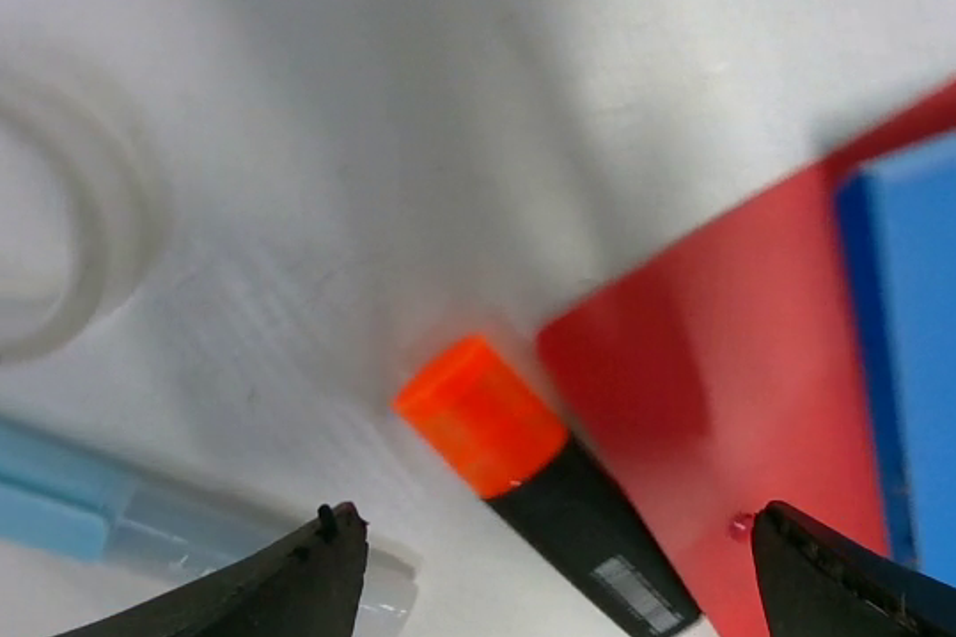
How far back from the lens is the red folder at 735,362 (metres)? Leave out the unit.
0.167
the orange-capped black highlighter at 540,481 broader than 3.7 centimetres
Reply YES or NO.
NO.
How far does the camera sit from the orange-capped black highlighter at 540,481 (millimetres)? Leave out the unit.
162
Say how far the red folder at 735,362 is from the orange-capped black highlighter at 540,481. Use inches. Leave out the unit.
2.1
